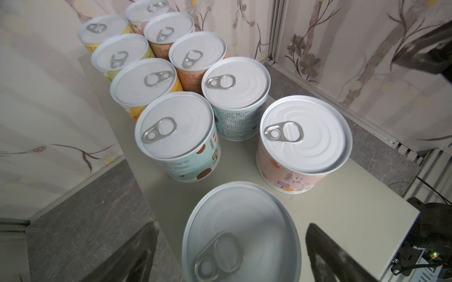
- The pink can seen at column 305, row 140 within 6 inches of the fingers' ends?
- yes
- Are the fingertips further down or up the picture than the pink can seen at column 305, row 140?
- The fingertips are further down in the picture.
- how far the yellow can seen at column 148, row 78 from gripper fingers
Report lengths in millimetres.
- 181 millimetres, roughly.
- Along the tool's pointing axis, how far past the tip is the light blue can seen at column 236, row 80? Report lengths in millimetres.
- 123 millimetres.
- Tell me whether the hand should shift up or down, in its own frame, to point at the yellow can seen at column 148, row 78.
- It's up.
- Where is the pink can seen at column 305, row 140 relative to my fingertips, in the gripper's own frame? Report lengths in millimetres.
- It's 65 millimetres to the right, 26 millimetres up and 58 millimetres forward.
